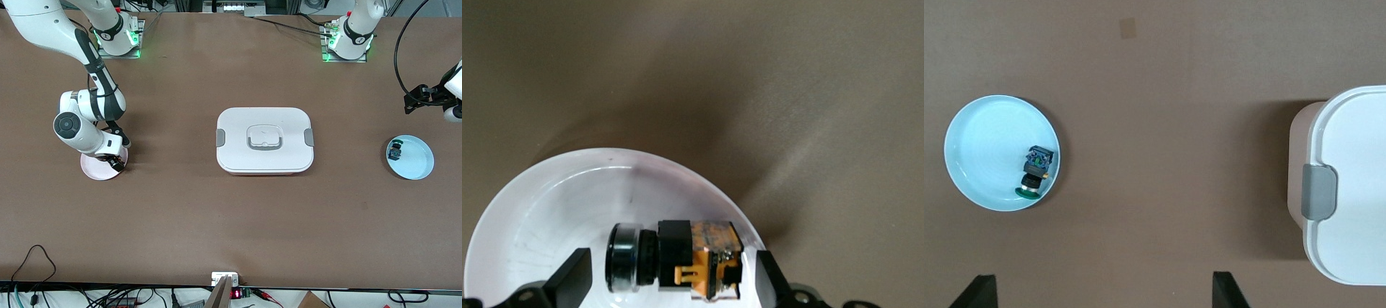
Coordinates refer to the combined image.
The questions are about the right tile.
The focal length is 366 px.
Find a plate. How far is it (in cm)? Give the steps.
Pixel: (980, 147)
Edges: (1002, 95), (1002, 211)
Apparent span = 211 - 95 = 116 px
Physical span: about 18.4 cm
Depth = focal length * physical span / apparent span = 366 * 18.4 / 116 = 58.1 cm
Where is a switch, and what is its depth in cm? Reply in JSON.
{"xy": [1036, 171], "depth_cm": 55.6}
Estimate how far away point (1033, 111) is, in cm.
56.8
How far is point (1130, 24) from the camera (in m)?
0.55
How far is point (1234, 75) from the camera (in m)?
0.55
